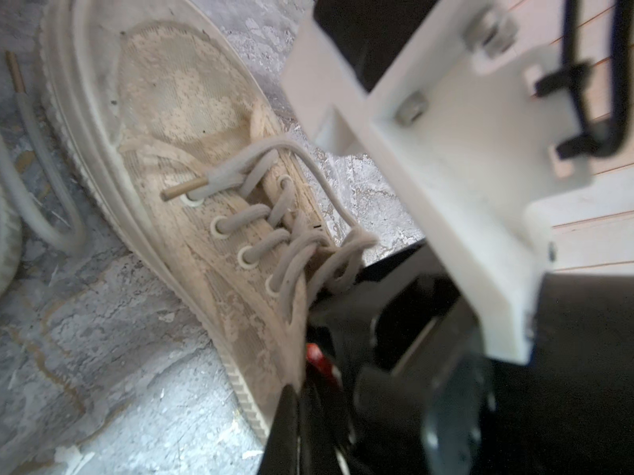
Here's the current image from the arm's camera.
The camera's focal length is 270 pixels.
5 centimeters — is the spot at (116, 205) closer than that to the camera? no
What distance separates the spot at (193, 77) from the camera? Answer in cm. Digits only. 12.6
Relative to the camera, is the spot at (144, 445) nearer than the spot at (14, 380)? no
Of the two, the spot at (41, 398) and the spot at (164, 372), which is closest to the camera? spot at (41, 398)
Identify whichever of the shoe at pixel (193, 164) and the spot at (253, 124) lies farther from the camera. spot at (253, 124)
